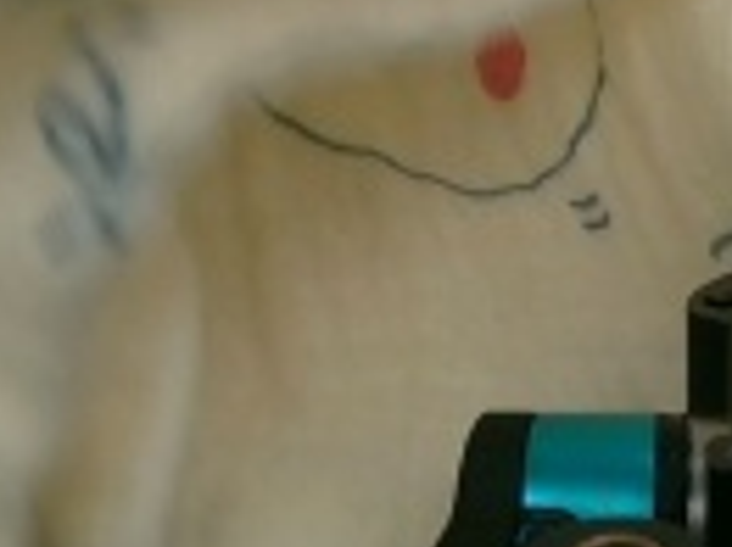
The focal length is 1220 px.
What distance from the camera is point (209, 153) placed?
0.390 ft

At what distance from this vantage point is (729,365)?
0.296 feet

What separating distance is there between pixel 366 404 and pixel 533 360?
0.015 meters

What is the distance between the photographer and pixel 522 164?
11.8cm

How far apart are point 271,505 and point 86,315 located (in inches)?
0.84

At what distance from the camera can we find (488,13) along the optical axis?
0.120 meters

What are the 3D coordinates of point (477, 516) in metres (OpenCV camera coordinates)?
(0.007, 0.016, 0.079)

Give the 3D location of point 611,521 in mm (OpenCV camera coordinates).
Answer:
(15, 15, 71)

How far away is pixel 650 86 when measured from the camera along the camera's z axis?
0.391 ft

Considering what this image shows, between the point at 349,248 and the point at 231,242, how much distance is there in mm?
10

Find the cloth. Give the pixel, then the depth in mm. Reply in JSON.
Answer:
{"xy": [64, 75], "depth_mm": 110}

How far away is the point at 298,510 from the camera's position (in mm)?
103

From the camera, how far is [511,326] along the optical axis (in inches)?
4.35

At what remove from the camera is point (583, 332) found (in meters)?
0.110

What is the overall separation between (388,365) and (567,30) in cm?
4.0
